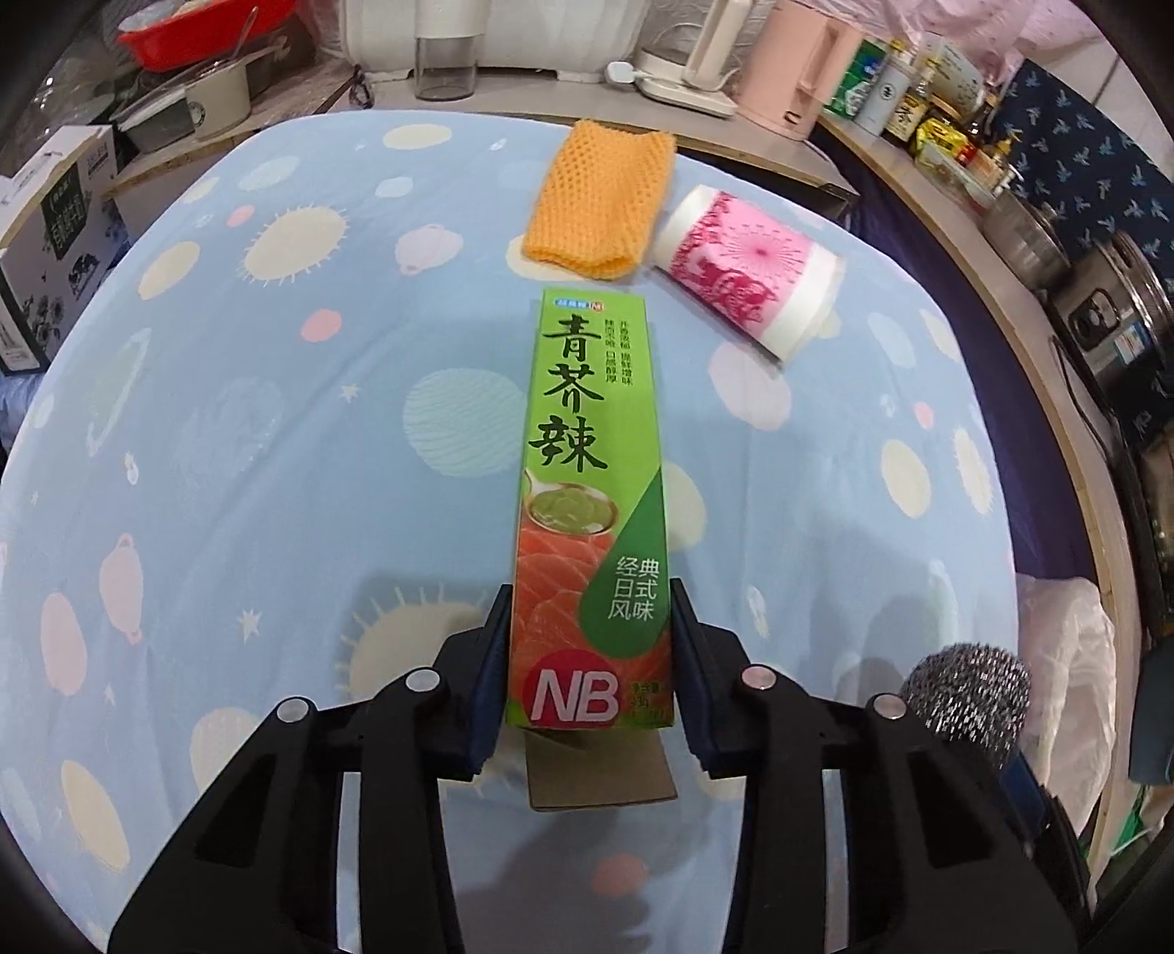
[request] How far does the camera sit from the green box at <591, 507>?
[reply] about 11.4 centimeters
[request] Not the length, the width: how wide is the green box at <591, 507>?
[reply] about 3.7 centimeters
